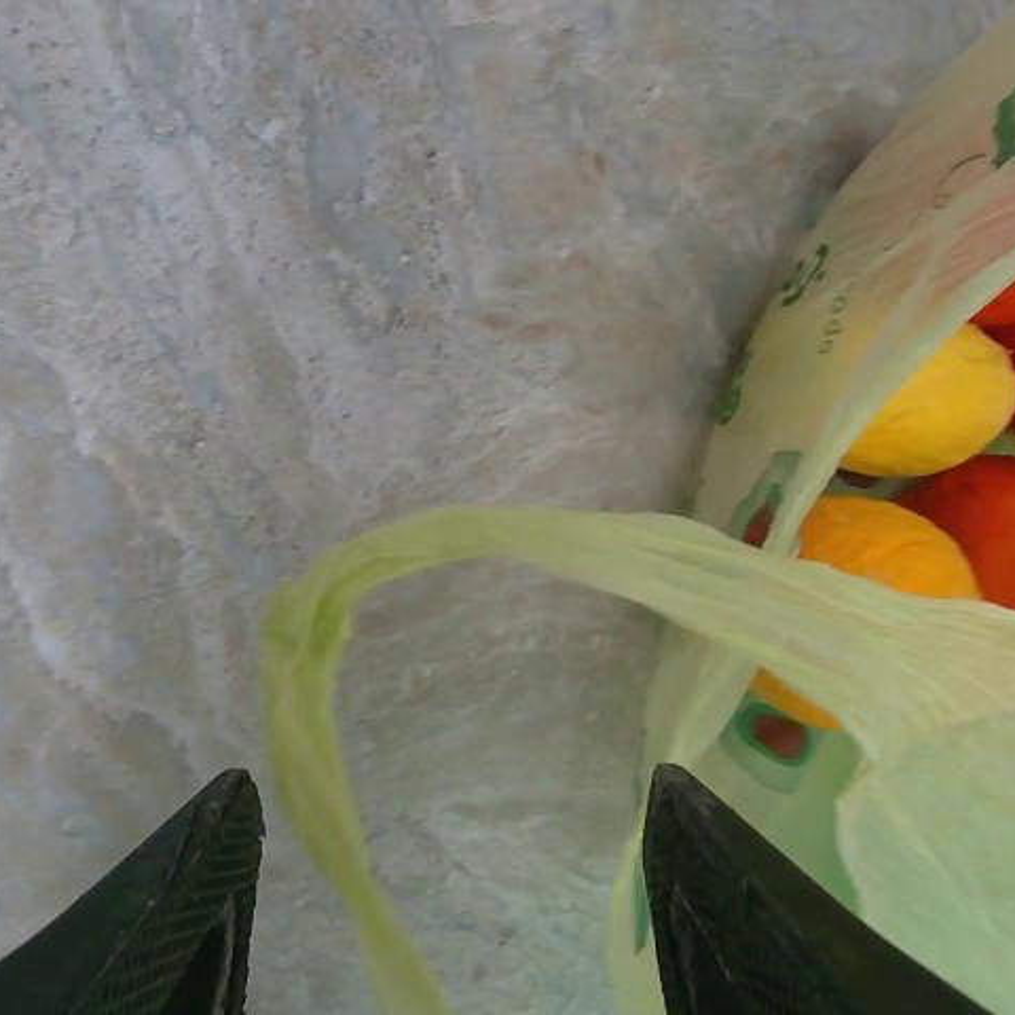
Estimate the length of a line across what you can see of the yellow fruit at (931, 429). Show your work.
Physical span ≈ 5.1 cm
Edges: (886, 476), (1006, 353)
Span in pixels = √((1006 - 886)² + (476 - 353)²) = 172 px
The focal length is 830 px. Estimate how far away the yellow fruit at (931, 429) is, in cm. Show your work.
Distance = focal length × physical span / span in pixels = 830 × 5.1 / 172 = 24.6 cm
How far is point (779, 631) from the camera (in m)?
0.148
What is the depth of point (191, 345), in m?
0.169
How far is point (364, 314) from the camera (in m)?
0.189
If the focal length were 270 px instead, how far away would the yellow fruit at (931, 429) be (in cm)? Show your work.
Distance = focal length × physical span / span in pixels = 270 × 5.1 / 172 = 8.0 cm
